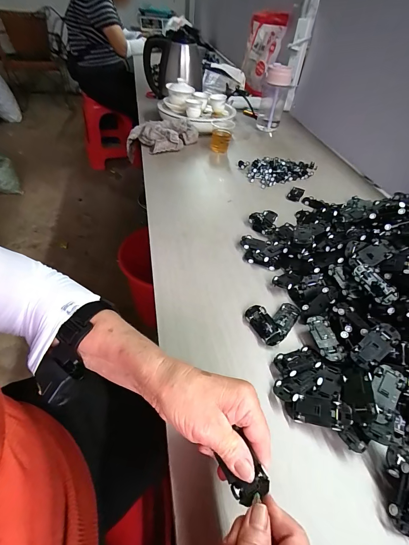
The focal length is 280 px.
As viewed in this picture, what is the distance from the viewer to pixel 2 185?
5.324 ft

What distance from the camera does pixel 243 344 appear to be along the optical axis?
388mm

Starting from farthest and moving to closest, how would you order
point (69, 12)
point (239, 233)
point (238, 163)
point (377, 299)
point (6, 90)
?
point (6, 90), point (69, 12), point (238, 163), point (239, 233), point (377, 299)

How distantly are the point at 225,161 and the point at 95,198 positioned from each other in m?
1.40

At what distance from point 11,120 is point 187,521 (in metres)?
2.85

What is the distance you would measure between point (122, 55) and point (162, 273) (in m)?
1.56

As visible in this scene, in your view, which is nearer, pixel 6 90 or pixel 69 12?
pixel 69 12

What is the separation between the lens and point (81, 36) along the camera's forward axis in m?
1.49

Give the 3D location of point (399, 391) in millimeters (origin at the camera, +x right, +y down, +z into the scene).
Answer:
(221, 135, 319)

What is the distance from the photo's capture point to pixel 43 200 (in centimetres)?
164.3

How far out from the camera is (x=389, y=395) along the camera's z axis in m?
0.32

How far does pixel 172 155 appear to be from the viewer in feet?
2.48

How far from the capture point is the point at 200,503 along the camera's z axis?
0.27 metres

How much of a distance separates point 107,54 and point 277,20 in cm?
94.8

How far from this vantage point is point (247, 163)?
745mm

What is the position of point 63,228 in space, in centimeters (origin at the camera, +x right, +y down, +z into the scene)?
(-79.2, -24.5, 158.2)

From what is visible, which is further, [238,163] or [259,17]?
[259,17]

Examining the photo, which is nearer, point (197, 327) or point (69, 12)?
point (197, 327)

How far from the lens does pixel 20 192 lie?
170.8 centimetres

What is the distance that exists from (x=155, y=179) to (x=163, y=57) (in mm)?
462

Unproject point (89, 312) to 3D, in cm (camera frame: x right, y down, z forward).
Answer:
(-12.1, 4.2, 29.6)

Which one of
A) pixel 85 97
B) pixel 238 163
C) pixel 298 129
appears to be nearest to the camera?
pixel 238 163

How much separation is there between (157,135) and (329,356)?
0.68 meters
